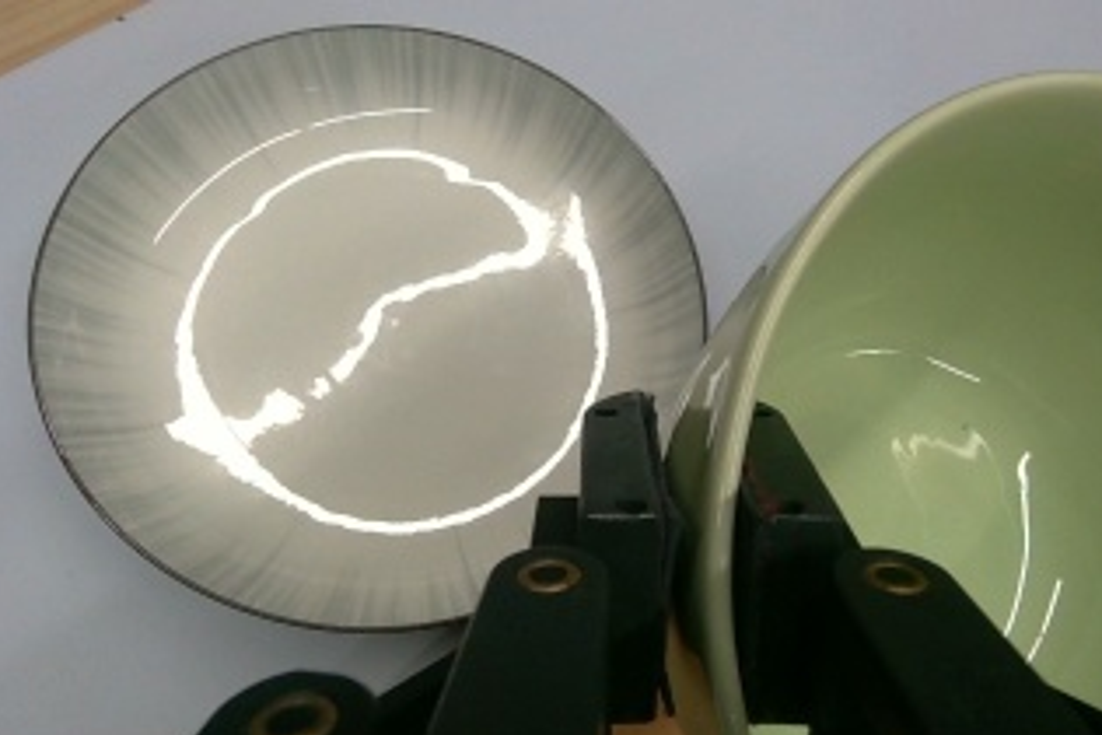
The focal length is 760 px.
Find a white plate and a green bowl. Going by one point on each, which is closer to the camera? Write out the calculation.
White plate: at (369, 267), depth ≈ 23.5 cm
Green bowl: at (1047, 470), depth ≈ 15.4 cm
Compare the depths: 15.4 < 23.5
Closer: green bowl
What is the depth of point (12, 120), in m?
0.23
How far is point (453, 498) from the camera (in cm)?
22.0
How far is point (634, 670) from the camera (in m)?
0.08
